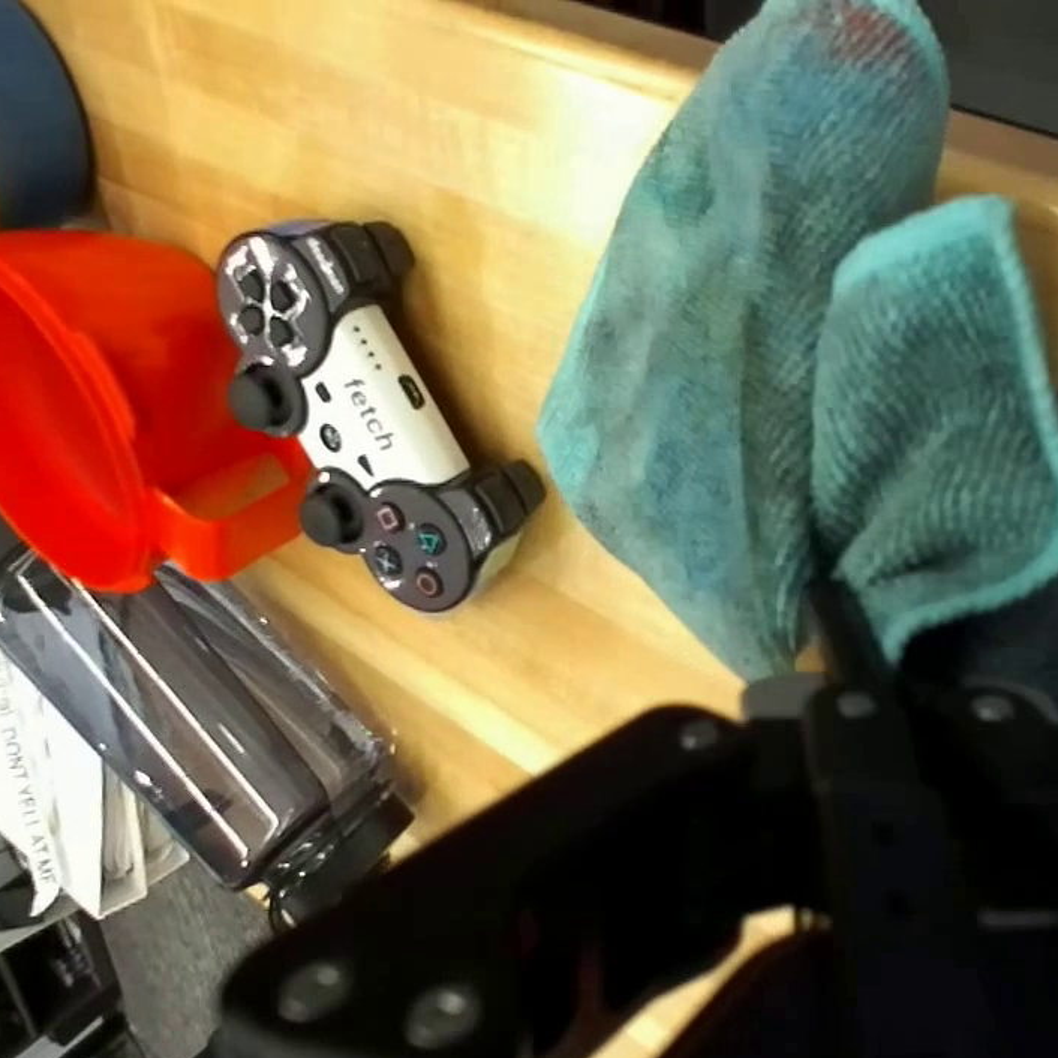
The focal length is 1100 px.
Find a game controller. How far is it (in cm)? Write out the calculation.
Location: (421, 511)
Edge pixels: (264, 229), (470, 593)
Apparent size = sqrt((470 - 264)**2 + (593 - 229)**2) = 418 px
True size ~ 13.0 cm
Depth = focal length * true size / apparent size = 1100 * 13.0 / 418 = 34.2 cm
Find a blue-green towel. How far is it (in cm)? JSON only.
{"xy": [1042, 556], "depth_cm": 14.4}
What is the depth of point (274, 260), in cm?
34.1
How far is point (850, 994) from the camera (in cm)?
7.5
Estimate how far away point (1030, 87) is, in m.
1.138
